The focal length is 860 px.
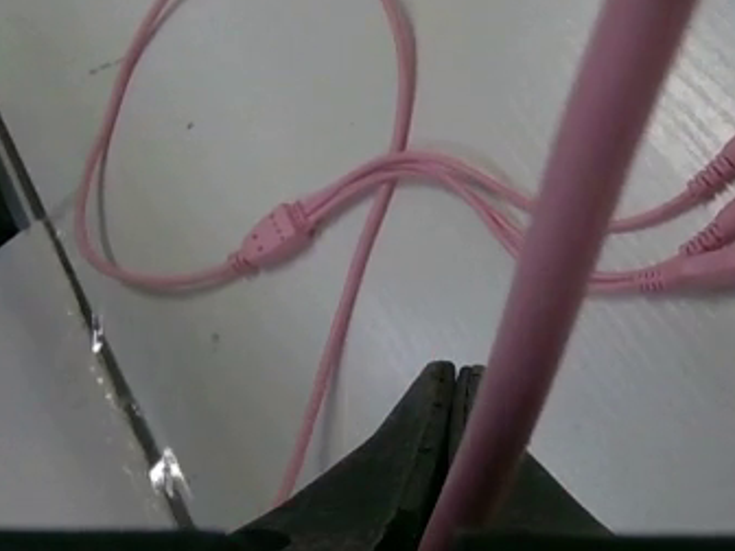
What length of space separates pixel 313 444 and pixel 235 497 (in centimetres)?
3.8

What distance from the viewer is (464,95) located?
0.286m

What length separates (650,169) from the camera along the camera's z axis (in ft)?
0.807

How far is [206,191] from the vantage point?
1.133 ft

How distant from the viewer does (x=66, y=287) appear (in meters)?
0.377

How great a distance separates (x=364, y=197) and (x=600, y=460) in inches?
4.80

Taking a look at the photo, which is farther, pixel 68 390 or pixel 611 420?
pixel 68 390

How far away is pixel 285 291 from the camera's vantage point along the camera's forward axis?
0.315 meters

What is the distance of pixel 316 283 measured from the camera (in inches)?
12.12

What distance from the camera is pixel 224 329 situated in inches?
12.92

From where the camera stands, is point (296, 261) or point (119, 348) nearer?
point (296, 261)

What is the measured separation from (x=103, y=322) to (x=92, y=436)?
0.046m

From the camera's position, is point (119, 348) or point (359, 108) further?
point (119, 348)

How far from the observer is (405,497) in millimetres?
87

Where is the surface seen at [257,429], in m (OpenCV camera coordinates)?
(-0.038, 0.054, 0.312)

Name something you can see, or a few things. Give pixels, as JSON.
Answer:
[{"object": "cable", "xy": [613, 106]}]

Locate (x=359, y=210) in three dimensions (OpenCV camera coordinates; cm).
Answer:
(-0.2, -2.2, 30.2)

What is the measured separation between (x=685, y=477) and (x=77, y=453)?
23.8 cm
